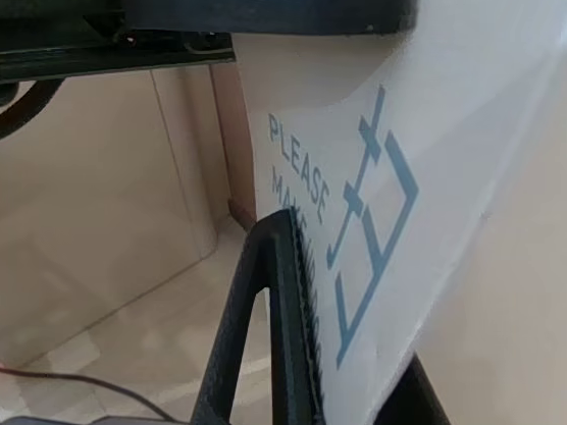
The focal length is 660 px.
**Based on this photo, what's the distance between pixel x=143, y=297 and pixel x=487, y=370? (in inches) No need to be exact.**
27 in

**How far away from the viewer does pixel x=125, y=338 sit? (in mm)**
1086 mm

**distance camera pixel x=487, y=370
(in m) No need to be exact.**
0.63 m

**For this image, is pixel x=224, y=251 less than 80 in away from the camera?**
Yes

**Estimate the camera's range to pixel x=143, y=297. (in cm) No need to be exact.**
114 cm

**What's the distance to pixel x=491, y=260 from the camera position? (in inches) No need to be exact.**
21 in

